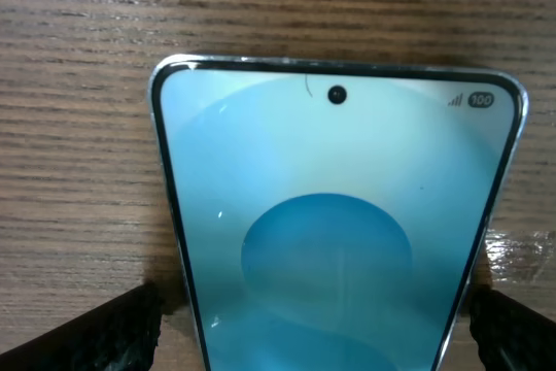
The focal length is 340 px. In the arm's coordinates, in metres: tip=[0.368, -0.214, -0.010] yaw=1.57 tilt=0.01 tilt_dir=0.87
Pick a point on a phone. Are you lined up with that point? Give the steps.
Phone: at (336, 160)
Where the gripper would land: (318, 304)
Error right in the image ≈ 0.003 m
Error up in the image ≈ 0.047 m
Image right, in the arm's axes = (cos(yaw), sin(yaw)) = (cos(1.57), sin(1.57)) = (0.001, 1.000)
Image up, in the arm's axes = (-sin(yaw), cos(yaw)) = (-1.000, 0.001)
Move = error right × image right + error up × image up = 0.003 × (0.001, 1.000) + 0.047 × (-1.000, 0.001) = (-0.047, 0.003) m
New position = tip + move = (0.368, -0.214) + (-0.047, 0.003) = (0.321, -0.211) m
Length of the move = √((-0.047)² + 0.003²) = 0.047 m
Lined up (within 0.02 m)? 0.047 ≥ 0.02, so no
